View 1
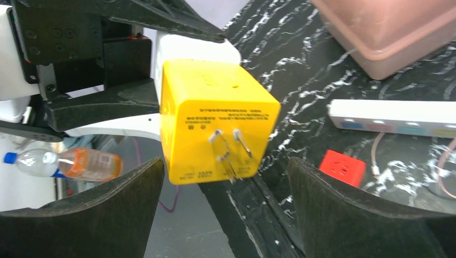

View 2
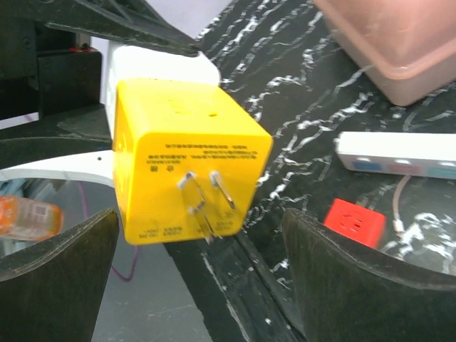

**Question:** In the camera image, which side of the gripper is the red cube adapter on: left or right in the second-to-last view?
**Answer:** right

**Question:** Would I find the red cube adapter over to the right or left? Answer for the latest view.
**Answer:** right

